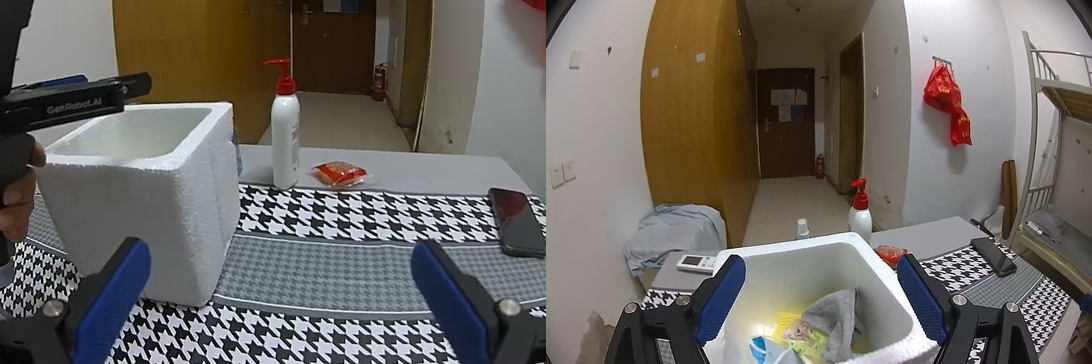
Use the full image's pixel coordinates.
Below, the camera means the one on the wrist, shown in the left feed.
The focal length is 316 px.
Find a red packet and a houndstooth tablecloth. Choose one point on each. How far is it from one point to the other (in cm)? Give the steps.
Red packet: pixel (339, 173), depth ≈ 50.3 cm
Houndstooth tablecloth: pixel (331, 340), depth ≈ 25.2 cm
Offset in the image plane ≈ 14.7 cm
Depth offset = 50.3 - 25.2 = 25.1 cm
Total distance = √(offset in the image plane² + depth offset²) = √(14.7² + 25.1²) = 29.1 cm
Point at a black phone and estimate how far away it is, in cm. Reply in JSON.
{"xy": [516, 221], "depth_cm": 36.4}
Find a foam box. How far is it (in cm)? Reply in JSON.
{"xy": [177, 206], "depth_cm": 23.2}
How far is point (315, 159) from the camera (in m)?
0.59
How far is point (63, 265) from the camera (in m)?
0.32
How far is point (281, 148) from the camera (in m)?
0.47
